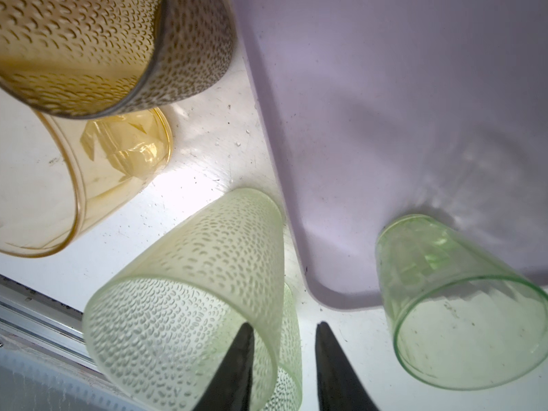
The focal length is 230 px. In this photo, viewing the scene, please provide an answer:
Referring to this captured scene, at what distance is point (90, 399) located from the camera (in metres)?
0.336

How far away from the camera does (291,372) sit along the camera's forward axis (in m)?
0.142

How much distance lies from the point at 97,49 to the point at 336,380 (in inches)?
6.54

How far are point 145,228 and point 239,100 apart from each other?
0.453ft

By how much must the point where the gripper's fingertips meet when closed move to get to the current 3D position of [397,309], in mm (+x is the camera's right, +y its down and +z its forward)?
(60, 1, 22)

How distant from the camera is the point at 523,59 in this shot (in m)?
0.123

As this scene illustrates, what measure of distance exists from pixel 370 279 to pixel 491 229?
95 mm

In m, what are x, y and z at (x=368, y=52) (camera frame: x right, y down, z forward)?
(0.057, -0.086, 0.134)

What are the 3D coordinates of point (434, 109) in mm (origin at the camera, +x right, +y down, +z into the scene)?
(102, -57, 140)

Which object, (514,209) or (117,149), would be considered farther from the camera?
(514,209)

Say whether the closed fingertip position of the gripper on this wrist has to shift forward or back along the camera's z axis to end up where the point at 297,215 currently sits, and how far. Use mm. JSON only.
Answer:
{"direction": "forward", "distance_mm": 87}

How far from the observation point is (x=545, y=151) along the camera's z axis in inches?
5.49

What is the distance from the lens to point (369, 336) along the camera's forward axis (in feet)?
0.742

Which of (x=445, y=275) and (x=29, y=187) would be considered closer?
(x=445, y=275)

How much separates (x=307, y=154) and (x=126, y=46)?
0.397 feet

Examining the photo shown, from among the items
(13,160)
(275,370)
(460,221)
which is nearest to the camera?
(275,370)

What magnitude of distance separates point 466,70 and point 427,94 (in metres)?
0.023

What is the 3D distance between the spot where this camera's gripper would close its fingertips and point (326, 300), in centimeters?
12.0

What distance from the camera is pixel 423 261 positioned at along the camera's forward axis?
0.119 meters

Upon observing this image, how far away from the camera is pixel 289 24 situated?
0.135 metres

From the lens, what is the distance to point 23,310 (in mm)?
289

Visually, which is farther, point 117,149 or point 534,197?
point 534,197

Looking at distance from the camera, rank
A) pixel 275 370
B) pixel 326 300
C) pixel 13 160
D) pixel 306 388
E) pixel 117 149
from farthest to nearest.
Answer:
pixel 306 388
pixel 326 300
pixel 13 160
pixel 117 149
pixel 275 370

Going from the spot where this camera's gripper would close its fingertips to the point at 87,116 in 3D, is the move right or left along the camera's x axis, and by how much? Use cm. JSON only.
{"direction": "left", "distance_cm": 6.5}

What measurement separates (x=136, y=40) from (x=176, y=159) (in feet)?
0.241

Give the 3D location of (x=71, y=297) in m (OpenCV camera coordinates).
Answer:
(-0.224, 0.096, 0.269)

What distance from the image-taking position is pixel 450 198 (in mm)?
160
